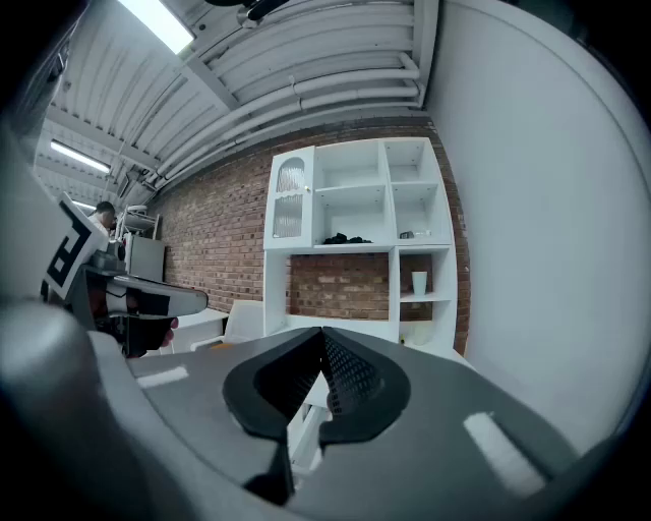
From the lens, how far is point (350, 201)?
949 millimetres

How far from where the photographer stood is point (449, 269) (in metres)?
0.632

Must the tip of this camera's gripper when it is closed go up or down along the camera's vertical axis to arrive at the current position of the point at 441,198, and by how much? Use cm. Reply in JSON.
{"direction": "up", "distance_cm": 33.8}

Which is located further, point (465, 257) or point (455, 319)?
point (465, 257)

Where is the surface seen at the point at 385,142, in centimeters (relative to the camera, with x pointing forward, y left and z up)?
(77.5, -35.2, 66.9)

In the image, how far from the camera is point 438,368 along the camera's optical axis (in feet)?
0.166

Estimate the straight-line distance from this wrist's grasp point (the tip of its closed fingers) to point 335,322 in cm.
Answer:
92.1

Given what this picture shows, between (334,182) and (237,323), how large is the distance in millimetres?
1340

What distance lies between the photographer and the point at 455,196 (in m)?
0.918

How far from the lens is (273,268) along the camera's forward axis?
0.912 m

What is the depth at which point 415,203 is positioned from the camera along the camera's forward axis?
0.905 m

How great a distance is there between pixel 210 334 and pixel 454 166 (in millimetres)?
2372

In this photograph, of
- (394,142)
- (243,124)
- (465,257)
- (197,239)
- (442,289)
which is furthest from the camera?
(197,239)

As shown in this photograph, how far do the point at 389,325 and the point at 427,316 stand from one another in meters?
0.298

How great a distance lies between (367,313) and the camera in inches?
38.42

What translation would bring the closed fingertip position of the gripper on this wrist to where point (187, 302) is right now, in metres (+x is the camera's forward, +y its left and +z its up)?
(0.025, 0.146, -0.001)

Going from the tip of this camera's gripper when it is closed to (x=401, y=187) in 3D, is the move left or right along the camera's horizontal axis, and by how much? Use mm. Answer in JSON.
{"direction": "right", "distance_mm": 412}

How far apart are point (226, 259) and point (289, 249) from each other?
2.903 ft

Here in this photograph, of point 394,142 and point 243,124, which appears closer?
point 394,142

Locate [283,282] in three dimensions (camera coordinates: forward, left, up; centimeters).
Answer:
(102.4, 29.8, -19.6)

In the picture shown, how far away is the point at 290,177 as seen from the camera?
0.869m

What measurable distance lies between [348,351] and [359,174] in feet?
3.810

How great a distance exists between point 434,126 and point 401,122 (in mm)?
329

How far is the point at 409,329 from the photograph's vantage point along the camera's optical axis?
782mm

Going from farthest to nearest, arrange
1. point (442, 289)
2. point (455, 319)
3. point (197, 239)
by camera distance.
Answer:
point (197, 239), point (442, 289), point (455, 319)

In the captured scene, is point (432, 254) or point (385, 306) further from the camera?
point (385, 306)

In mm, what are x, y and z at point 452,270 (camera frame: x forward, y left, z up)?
(608, -596, -78)
